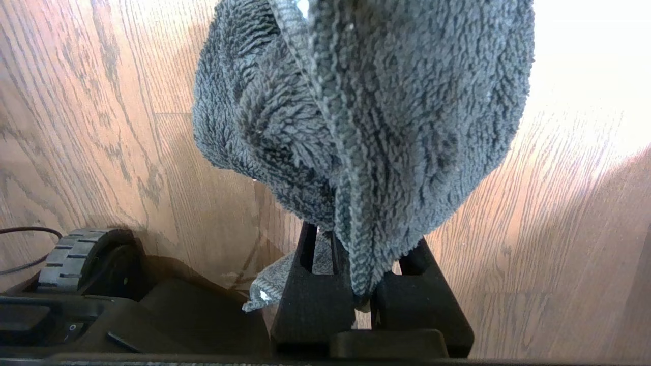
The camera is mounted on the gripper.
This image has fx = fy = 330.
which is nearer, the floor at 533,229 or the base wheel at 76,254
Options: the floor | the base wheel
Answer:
the base wheel
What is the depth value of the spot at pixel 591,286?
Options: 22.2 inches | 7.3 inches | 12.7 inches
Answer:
22.2 inches
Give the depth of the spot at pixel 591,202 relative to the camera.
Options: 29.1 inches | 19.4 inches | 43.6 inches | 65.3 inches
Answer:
19.4 inches
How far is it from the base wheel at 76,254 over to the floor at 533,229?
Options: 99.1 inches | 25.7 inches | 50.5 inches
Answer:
25.7 inches
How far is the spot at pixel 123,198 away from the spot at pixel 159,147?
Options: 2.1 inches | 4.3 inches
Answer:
4.3 inches
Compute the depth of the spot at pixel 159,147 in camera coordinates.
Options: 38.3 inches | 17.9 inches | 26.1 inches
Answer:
17.9 inches
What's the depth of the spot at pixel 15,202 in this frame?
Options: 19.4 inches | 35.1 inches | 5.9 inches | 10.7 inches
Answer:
19.4 inches
